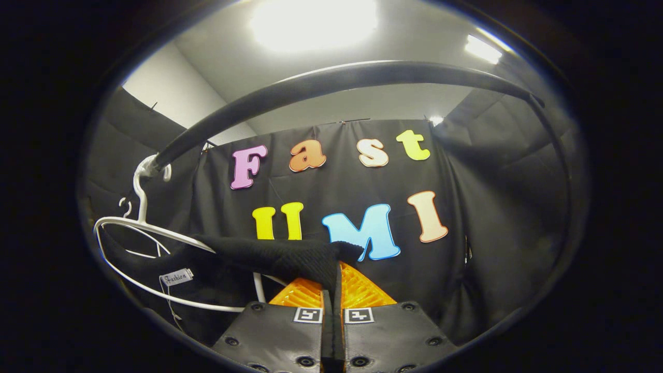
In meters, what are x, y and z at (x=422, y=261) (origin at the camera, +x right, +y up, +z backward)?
(0.384, -0.348, -0.576)

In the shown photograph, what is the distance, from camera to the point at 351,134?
1.051 meters

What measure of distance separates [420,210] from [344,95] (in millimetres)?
2113

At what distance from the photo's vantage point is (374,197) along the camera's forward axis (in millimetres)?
780

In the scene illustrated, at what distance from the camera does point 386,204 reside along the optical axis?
2.436 feet

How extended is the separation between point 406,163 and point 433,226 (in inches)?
16.88

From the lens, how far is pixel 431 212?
683 millimetres

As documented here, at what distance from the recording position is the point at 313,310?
64 millimetres

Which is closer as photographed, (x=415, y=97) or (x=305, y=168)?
(x=305, y=168)

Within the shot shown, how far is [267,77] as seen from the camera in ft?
4.896

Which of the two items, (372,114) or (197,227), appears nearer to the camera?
(197,227)

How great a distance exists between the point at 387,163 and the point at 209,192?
107.6cm

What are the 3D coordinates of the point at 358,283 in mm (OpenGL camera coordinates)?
(18, -74, -98)

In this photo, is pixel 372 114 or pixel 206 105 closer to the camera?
pixel 206 105

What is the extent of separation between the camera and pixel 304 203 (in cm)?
80.2

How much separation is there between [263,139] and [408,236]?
43.82 inches

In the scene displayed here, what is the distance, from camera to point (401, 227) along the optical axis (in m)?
0.673
